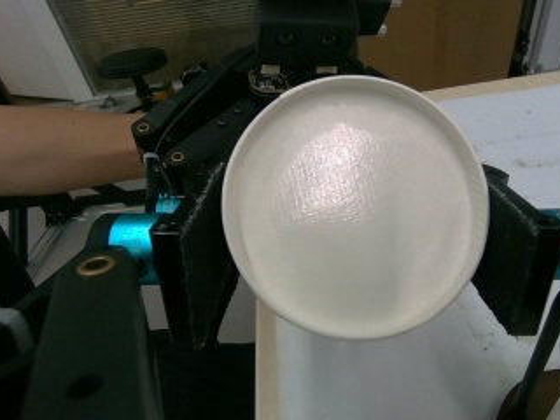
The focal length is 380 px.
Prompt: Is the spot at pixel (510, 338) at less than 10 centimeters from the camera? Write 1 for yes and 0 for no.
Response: 0

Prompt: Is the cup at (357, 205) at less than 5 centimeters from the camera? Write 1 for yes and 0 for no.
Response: 0

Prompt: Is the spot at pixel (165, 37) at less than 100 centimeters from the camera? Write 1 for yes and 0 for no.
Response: 0

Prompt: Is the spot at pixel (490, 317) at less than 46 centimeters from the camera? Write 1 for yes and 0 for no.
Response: 1

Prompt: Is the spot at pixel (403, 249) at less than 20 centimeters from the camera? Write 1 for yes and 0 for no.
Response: 1

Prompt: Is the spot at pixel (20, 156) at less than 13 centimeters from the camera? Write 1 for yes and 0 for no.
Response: 0

